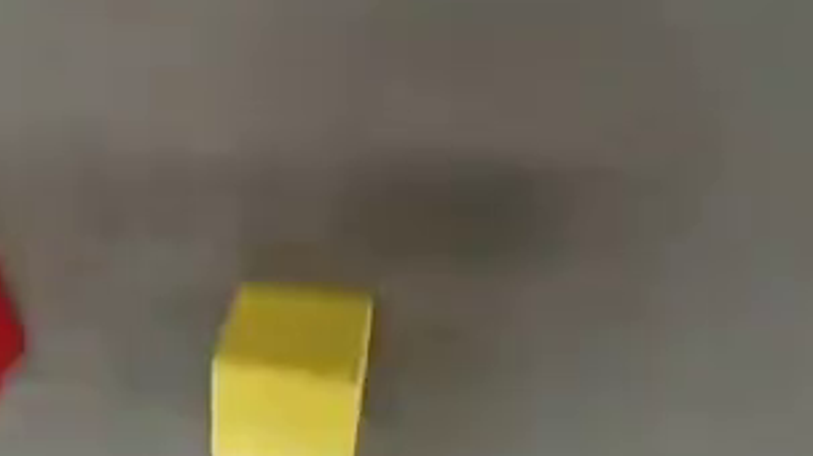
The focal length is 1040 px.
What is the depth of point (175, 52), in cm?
33.0
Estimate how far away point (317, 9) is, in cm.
31.7
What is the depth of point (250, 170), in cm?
35.1
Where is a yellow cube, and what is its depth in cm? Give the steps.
Location: (288, 384)
Edges: (209, 371), (366, 393)
Size in the image = sqrt((366 - 209)^2 + (393 - 371)^2) = 159 px
Physical size ≈ 5.2 cm
Depth = focal length * physical size / size in the image = 1040 * 5.2 / 159 = 34.0 cm
